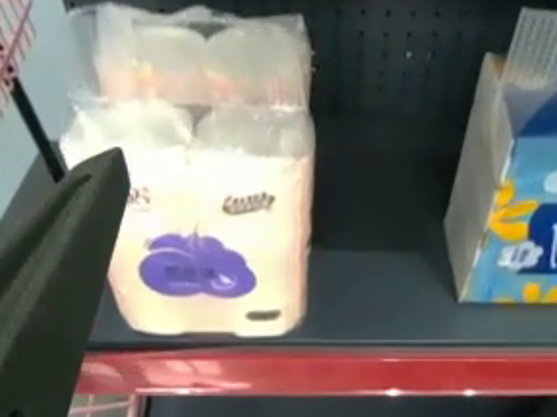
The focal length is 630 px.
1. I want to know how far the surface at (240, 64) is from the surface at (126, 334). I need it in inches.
Around 10.0in.
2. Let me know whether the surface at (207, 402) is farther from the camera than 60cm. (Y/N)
Y.
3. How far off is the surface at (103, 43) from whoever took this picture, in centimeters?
Around 41.3cm.
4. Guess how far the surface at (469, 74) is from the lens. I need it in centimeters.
Around 64.3cm.
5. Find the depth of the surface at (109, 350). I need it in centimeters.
Around 53.1cm.
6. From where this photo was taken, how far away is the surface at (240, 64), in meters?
Around 0.399m.
